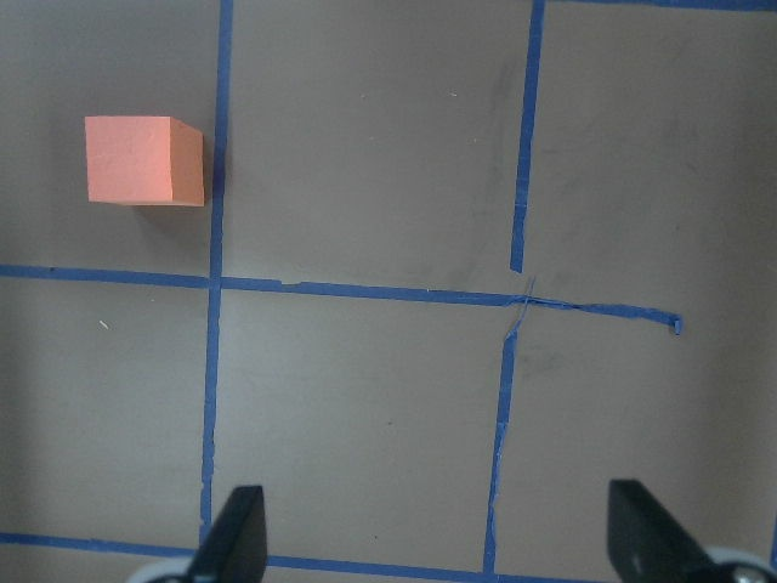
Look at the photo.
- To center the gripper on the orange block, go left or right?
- Left.
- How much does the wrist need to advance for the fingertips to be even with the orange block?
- 9.5 inches.
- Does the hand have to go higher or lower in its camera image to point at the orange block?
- Up.
